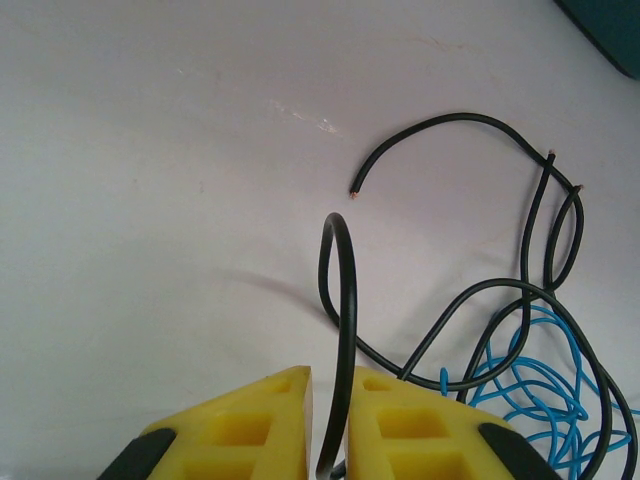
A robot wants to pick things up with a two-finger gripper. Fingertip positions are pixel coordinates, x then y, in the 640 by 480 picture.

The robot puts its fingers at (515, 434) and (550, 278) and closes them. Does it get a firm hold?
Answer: Yes

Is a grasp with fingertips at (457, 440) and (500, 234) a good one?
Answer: Yes

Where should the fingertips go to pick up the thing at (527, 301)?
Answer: [[496, 426], [551, 281]]

